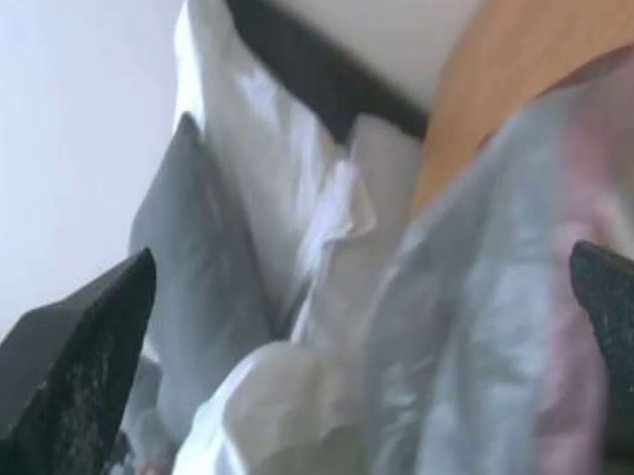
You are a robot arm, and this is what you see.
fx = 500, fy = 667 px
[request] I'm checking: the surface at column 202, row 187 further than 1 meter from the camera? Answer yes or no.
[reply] no
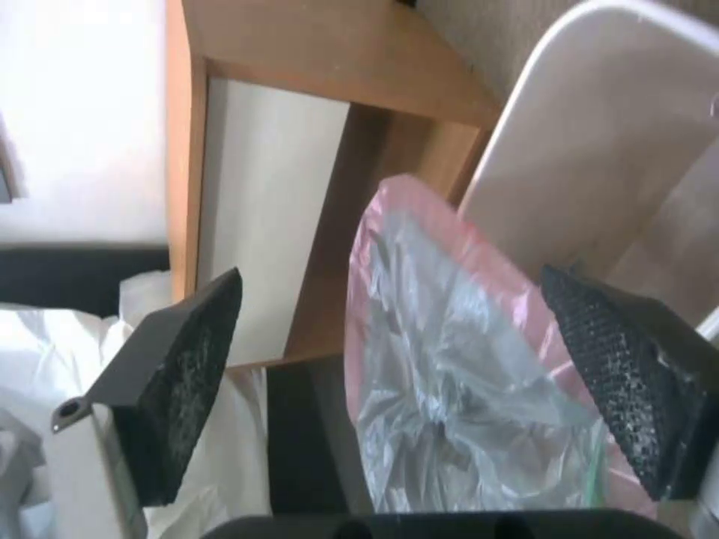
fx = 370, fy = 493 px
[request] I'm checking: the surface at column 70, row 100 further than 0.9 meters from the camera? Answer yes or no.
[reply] no
